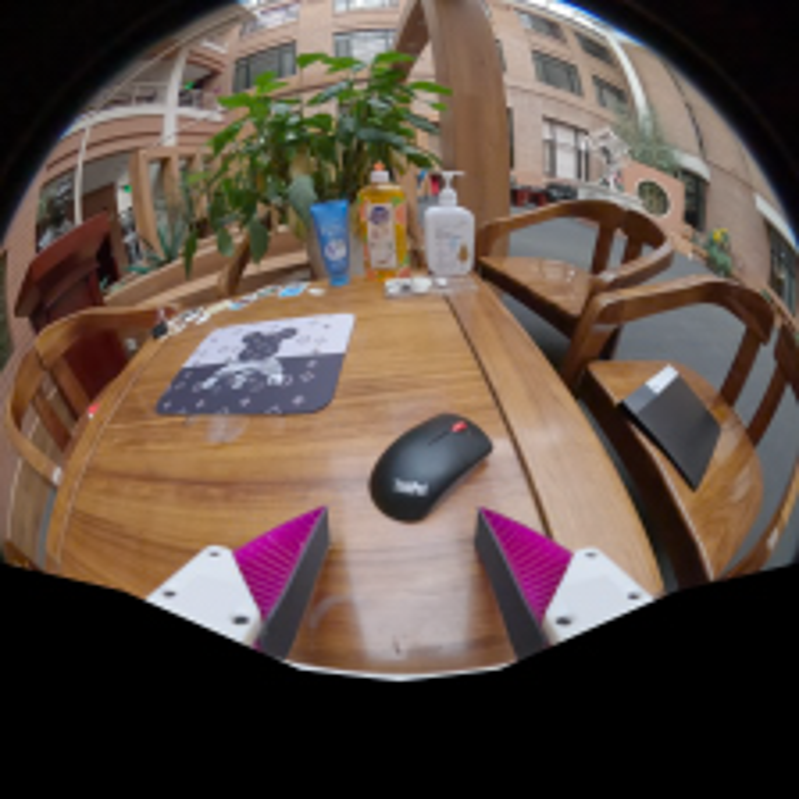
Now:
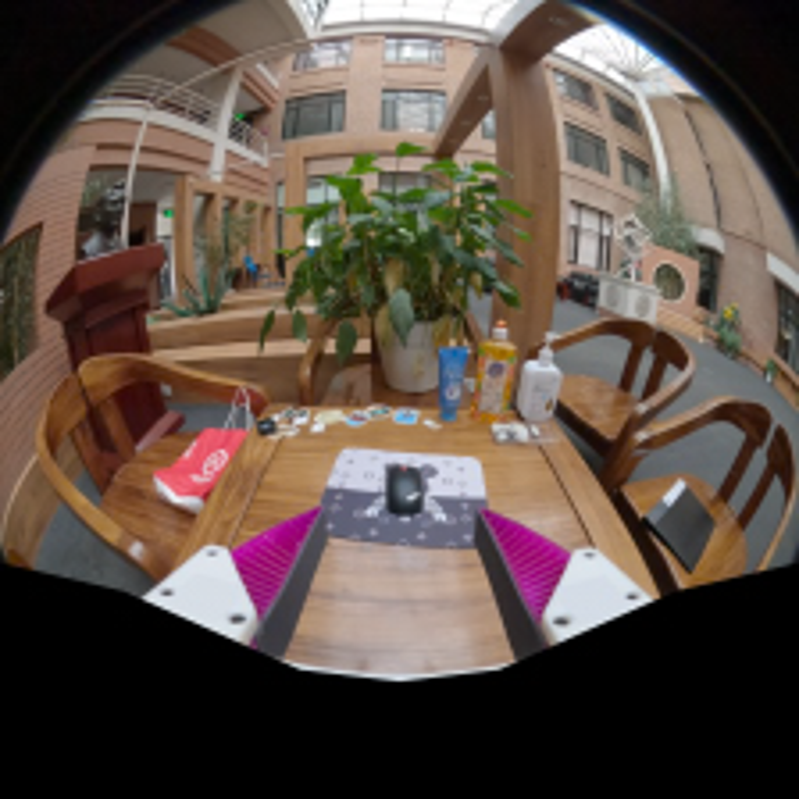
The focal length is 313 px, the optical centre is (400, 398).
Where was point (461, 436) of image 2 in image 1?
[345, 297]
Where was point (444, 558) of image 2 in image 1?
[261, 427]
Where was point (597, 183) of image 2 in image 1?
[568, 101]
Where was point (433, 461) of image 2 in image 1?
[297, 324]
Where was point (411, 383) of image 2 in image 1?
hidden
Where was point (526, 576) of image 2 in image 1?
on the gripper
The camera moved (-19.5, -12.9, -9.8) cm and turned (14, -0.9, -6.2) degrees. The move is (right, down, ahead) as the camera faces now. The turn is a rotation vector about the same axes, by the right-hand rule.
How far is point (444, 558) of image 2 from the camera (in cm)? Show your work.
In image 1: (261, 427)
Lens distortion: too large to triangulate
Estimated depth ≈ 36.9 cm
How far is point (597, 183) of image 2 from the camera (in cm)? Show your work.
In image 1: (568, 101)
Lens distortion: too large to triangulate
Estimated depth ≈ 514.1 cm
